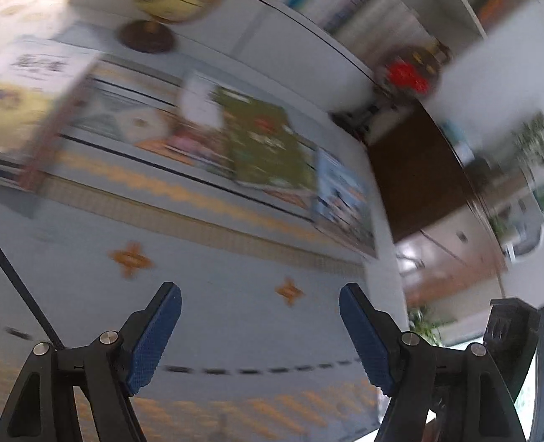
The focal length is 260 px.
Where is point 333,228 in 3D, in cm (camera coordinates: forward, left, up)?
(44.1, -10.7, -1.4)

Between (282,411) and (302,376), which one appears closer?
(282,411)

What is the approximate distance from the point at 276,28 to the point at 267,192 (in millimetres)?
422

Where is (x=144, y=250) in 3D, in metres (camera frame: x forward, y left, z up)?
(0.239, 0.129, -0.030)

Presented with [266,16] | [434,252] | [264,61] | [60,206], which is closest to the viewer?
[60,206]

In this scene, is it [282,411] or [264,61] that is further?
[264,61]

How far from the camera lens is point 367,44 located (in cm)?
54.4

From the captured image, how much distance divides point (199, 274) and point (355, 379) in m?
0.280

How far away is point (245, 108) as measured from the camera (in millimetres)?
444

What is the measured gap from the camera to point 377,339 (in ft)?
0.244

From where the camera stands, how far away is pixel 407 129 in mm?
672

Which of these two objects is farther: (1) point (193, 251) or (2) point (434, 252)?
(2) point (434, 252)

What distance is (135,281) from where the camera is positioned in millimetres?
219

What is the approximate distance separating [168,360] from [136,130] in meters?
0.280

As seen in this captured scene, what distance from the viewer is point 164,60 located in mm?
391

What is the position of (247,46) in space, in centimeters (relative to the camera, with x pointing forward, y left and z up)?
(52.1, 5.5, 42.5)

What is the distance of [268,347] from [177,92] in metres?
0.405

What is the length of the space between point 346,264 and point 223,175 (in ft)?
0.818

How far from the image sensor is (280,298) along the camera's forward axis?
0.313 m

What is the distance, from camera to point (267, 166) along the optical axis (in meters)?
0.403

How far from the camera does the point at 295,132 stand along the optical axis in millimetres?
526

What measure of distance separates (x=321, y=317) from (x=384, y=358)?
0.288 metres

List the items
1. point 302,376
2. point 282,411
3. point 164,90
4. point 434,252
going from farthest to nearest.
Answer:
point 434,252 → point 164,90 → point 302,376 → point 282,411
